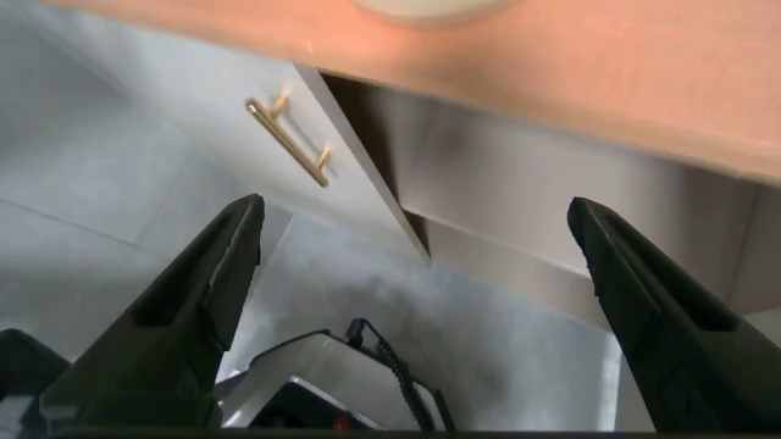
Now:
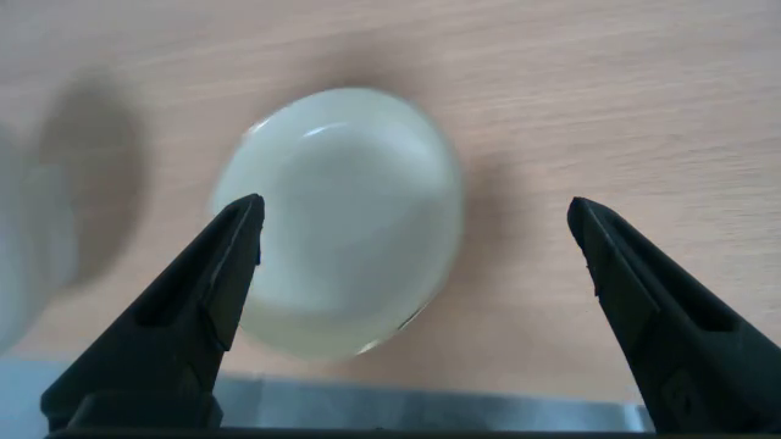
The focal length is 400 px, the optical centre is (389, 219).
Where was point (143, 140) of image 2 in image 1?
out of view
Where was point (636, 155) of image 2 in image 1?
out of view
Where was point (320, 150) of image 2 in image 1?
out of view
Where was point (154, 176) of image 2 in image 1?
out of view
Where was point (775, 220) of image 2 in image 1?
out of view
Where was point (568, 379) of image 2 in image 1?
[606, 108]
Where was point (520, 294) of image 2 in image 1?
[588, 45]
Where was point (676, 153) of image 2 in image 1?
out of view
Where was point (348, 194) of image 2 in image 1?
out of view
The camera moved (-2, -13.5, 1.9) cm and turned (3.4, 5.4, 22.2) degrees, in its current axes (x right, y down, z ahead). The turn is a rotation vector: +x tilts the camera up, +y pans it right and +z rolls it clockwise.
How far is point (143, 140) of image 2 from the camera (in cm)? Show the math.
Match in image 1: out of view, so can't triangulate
Estimated depth: about 31.3 cm
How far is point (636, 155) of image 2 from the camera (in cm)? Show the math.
Match in image 1: out of view, so can't triangulate
Estimated depth: about 19.6 cm
